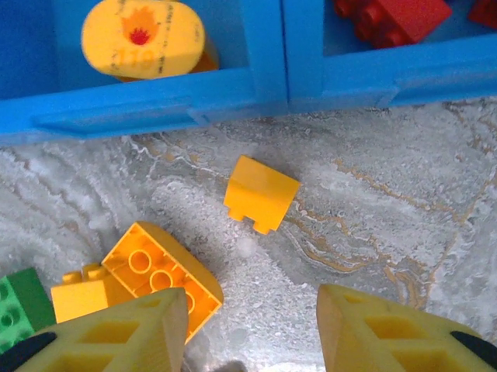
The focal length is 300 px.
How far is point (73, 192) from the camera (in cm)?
19.2
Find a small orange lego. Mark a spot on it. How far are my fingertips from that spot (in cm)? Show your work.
Where the fingertips would meet: at (253, 300), depth: about 9.3 cm
Small orange lego: at (262, 192), depth: about 14.5 cm
Forward = object depth - fingertip depth = 14.5 - 9.3 = 5.2 cm
Right of the fingertips: about 0.5 cm
Down from the fingertips: about -3.2 cm
Distance = sqrt(forward^2 + right^2 + down^2) = sqrt(5.2^2 + 0.5^2 + (-3.2)^2) = 6.1 cm
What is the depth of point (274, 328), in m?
0.176
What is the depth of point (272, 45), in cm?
8.5
